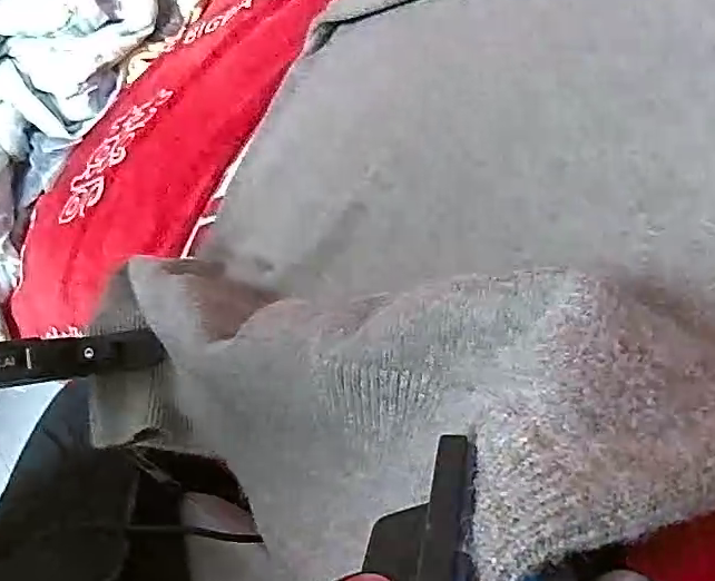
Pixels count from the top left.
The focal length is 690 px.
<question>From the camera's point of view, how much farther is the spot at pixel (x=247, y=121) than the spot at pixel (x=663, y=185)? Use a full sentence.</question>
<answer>Compared with the spot at pixel (x=663, y=185), the spot at pixel (x=247, y=121) is farther from the lens by 35.9 centimetres.</answer>
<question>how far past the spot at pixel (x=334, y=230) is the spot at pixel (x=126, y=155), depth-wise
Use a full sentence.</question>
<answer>The spot at pixel (x=126, y=155) is farther from the camera than the spot at pixel (x=334, y=230) by 36.3 centimetres.</answer>
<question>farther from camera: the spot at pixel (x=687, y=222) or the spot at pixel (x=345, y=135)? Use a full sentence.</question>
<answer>Of the two, the spot at pixel (x=687, y=222) and the spot at pixel (x=345, y=135), the farther is the spot at pixel (x=345, y=135).</answer>
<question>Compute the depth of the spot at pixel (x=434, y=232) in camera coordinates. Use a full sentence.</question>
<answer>In this image, the depth of the spot at pixel (x=434, y=232) is roughly 27.5 centimetres.</answer>
